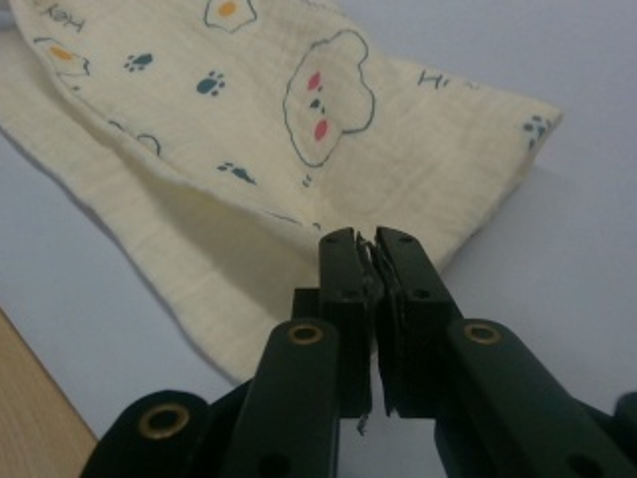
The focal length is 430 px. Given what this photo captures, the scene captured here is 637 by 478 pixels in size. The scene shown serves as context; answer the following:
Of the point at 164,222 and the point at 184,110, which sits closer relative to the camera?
the point at 164,222

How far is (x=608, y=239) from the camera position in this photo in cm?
15.1

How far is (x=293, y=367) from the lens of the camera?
63mm

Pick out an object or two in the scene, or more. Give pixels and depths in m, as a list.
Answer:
- cloth (287, 120): 0.200 m

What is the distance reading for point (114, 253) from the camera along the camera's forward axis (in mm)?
172

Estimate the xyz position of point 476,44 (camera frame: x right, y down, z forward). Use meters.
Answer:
(0.080, -0.098, 0.215)

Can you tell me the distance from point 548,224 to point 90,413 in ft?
0.560

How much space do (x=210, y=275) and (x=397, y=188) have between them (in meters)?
0.079

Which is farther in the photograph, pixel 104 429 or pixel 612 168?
pixel 612 168

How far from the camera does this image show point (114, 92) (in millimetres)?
220

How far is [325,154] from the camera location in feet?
0.604

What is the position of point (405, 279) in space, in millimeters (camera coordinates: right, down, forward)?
(16, 8, 82)

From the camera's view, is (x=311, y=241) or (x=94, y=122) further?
(x=94, y=122)

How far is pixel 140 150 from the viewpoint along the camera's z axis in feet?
0.623

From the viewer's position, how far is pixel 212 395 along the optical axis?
0.425ft

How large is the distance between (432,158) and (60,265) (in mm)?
153

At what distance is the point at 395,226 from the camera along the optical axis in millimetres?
162

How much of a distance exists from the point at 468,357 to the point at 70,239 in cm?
16.8
